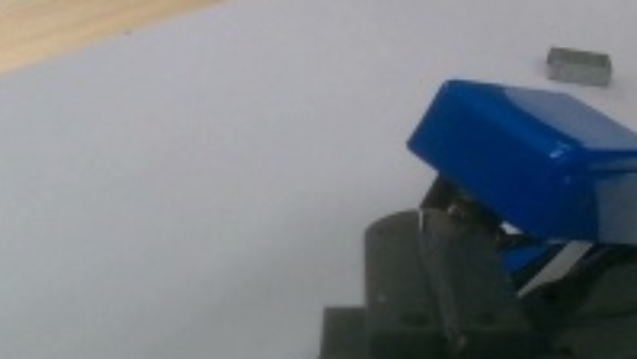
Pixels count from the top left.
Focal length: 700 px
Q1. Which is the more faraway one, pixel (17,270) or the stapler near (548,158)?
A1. Pixel (17,270), I'd say.

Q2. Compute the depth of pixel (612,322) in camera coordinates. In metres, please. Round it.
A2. Maybe 0.10 metres.

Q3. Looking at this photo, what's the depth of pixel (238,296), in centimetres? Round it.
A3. Estimated at 19 centimetres.

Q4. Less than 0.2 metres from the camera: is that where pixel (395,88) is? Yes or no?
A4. no

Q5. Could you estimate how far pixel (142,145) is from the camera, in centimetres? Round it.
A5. Looks like 23 centimetres.

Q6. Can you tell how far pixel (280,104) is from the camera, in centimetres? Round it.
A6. Maybe 25 centimetres.

